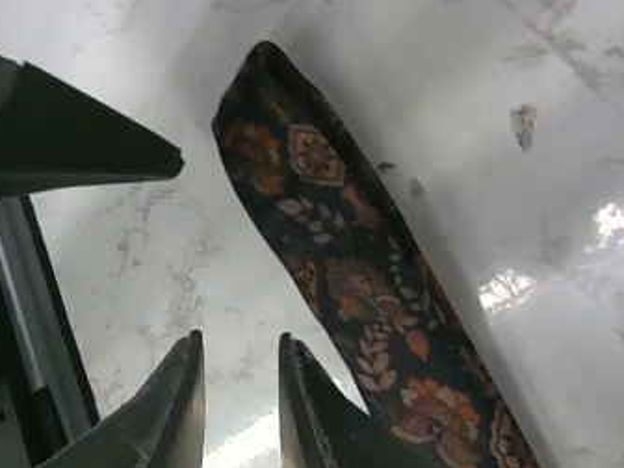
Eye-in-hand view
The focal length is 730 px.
If you measured straight from the spot at <554, 361> to the spot at <155, 429> with a ruler, what would you get? I need it in cm.
11.5
If you measured straight from the spot at <272, 78> to the spot at <279, 117> with a ruler, what would you get? I need it in cm.
1.2
If you measured straight from the spot at <546, 2> to the spot at <444, 377> with a ruler, what would you get? I need it in cm.
9.4
